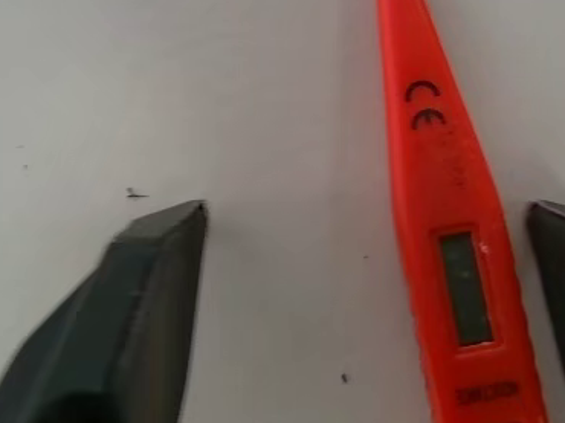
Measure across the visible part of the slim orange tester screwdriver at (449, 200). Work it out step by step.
Real size ≈ 1.6 cm
Endpoints: (394, 212), (496, 190)
Apparent size = √((496 - 394)² + (212 - 190)²) = 104 px
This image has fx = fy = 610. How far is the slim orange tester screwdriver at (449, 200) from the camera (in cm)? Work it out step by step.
Depth = focal length · real size / apparent size = 610 · 1.6 / 104 = 9.4 cm
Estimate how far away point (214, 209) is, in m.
0.105
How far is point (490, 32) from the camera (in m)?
0.103
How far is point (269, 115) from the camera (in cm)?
10.5
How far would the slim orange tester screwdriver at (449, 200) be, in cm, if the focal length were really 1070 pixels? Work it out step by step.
Depth = focal length · real size / apparent size = 1070 · 1.6 / 104 = 16.5 cm
